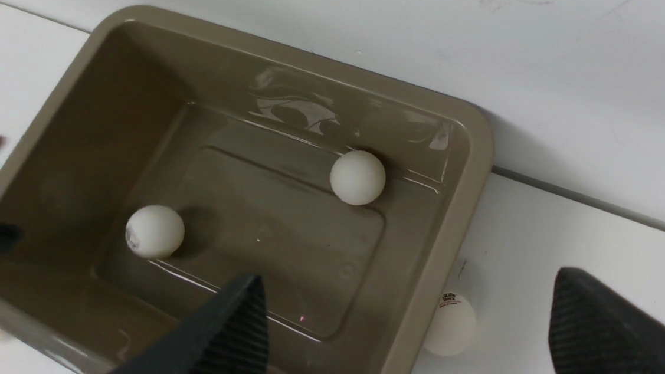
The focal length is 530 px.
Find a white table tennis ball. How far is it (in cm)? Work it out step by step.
Location: (156, 224)
Endpoints: (155, 205), (155, 258)
Apparent span = 258 - 205 = 53 px
Actual span ≈ 4.0 cm
Distance from the camera = focal length * actual span / apparent span = 530 * 4.0 / 53 = 40.0 cm
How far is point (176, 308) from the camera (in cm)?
40.0
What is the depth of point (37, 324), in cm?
31.6
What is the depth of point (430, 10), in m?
0.254
